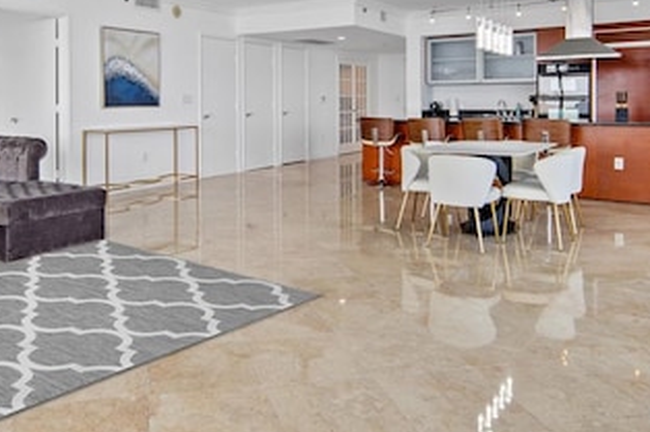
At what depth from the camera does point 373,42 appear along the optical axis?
11.4 meters

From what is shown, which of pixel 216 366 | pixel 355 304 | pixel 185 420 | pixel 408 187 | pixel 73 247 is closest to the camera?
pixel 185 420

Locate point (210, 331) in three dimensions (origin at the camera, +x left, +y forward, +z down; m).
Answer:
(0.59, 3.39, 0.58)

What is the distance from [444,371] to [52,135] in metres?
5.92

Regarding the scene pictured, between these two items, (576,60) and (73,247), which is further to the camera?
(576,60)

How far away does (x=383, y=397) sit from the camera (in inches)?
107

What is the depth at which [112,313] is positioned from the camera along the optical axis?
142 inches

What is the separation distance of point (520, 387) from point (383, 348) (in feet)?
2.06

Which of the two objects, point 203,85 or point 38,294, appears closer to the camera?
point 38,294

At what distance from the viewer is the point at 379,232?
5.99 m

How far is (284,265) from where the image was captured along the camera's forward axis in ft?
15.7

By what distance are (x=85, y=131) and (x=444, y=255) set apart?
14.6ft

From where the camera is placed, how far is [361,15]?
9.11 metres

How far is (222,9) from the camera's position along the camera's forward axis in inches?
376

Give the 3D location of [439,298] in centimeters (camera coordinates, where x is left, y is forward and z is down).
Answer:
(-64, 407, 47)

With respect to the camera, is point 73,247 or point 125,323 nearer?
point 125,323

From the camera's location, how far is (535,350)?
329 cm

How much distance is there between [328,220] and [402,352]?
3.44 meters

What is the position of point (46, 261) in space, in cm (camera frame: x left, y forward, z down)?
(200, 467, 33)

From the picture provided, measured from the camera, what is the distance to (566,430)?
2512mm

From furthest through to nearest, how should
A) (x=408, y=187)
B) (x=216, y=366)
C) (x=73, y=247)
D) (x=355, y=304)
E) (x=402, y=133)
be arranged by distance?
(x=402, y=133) → (x=408, y=187) → (x=73, y=247) → (x=355, y=304) → (x=216, y=366)

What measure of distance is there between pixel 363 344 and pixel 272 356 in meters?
0.45

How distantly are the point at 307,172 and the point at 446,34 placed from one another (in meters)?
2.97
